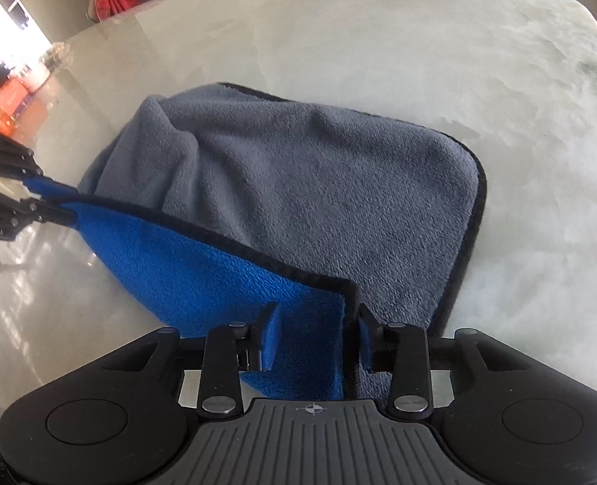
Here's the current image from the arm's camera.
Query: What distance separates pixel <497, 400> from the camera?
Result: About 5.2 cm.
Query: Between pixel <195, 42> and pixel <375, 85>, what's closest to the camera?
Result: Pixel <375, 85>.
Query: From where the camera stands, is pixel <319, 300> or pixel <510, 113> closer?
Result: Pixel <319, 300>.
Query: How far are pixel <497, 400> and pixel <195, 42> from each other?
Result: About 48.9 cm.
Query: How far off is pixel <480, 16> from whoever took this picture?
Result: About 26.9 cm.
Query: Find the distance between pixel <265, 117> and the camera.
Result: About 24.0 cm.
